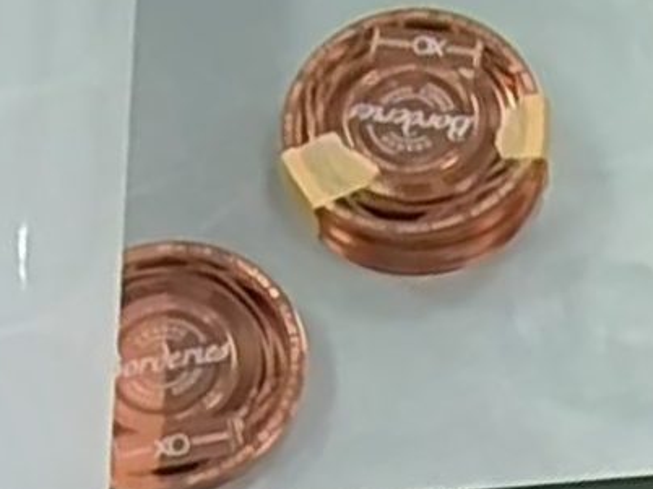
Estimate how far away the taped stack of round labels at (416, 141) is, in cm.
30.5
